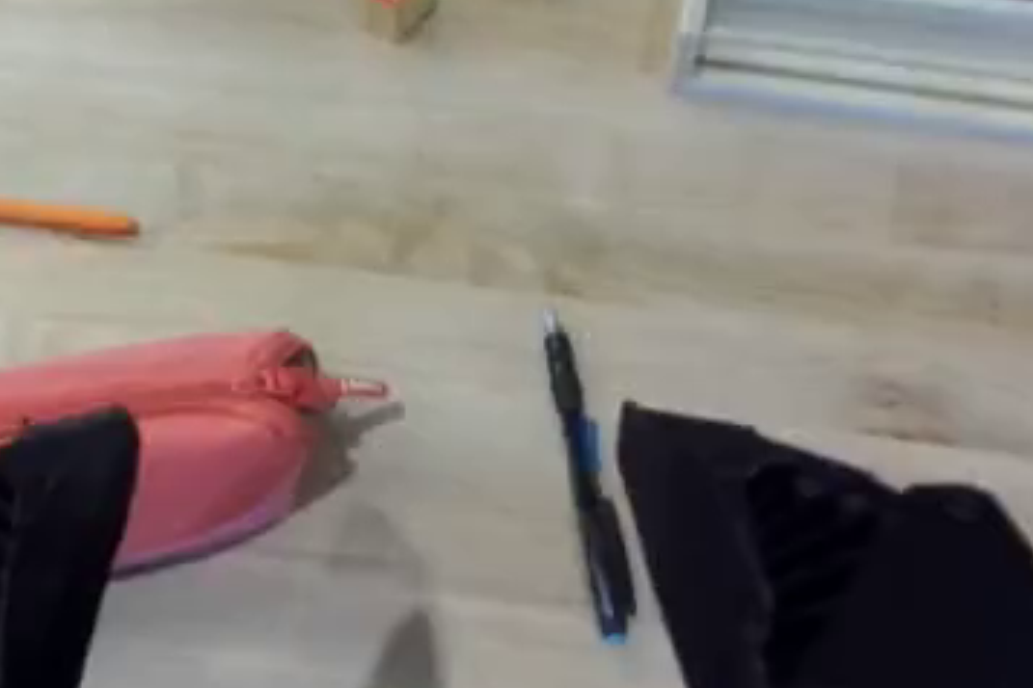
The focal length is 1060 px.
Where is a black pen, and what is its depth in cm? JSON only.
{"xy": [600, 527], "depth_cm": 42.3}
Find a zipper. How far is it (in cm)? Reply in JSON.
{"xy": [285, 377], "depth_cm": 39.3}
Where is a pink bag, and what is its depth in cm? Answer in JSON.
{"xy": [215, 391], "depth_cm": 38.6}
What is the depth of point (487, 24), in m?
0.535
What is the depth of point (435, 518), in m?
0.440
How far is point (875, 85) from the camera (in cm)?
48.7
